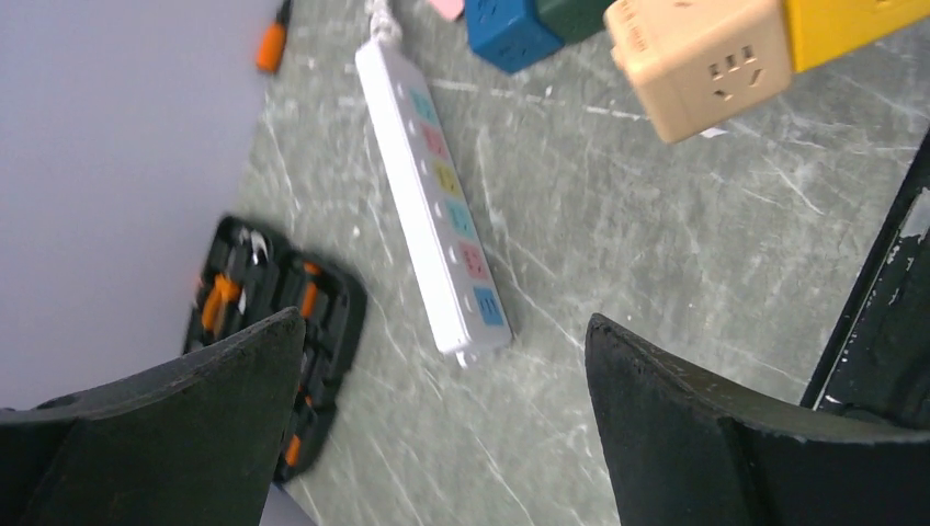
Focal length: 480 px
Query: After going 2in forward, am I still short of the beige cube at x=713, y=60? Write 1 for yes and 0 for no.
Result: 1
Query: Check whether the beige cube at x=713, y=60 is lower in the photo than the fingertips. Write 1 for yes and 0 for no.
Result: 0
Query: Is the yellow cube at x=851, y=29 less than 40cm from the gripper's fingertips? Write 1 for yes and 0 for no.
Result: 1
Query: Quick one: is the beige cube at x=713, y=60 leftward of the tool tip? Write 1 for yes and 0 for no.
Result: 0
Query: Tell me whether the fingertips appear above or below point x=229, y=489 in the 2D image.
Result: above
